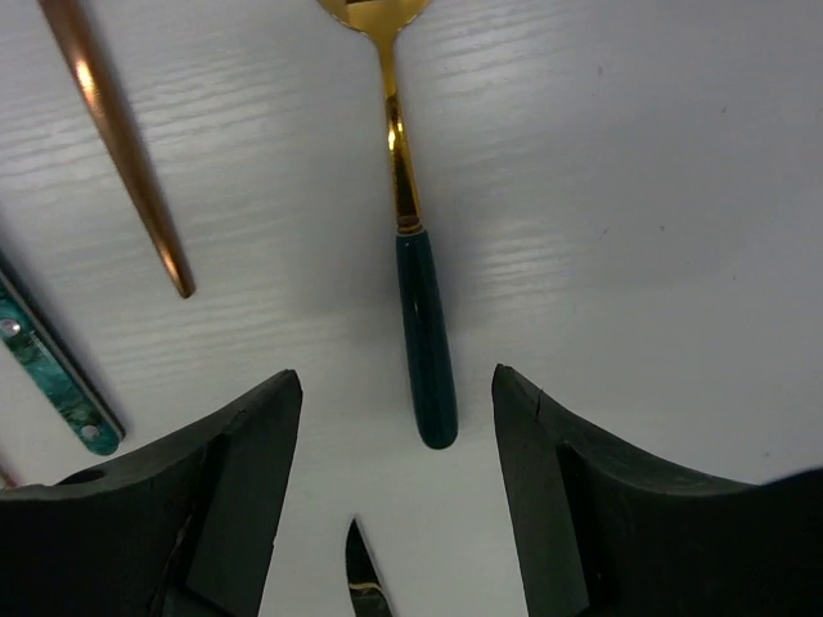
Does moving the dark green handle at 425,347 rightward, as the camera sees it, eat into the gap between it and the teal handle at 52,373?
no
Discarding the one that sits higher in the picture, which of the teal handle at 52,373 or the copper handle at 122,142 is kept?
the teal handle
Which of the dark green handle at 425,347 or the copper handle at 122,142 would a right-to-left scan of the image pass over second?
the copper handle
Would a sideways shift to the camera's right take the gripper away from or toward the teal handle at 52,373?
away from
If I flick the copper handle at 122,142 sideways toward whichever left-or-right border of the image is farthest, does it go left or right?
right
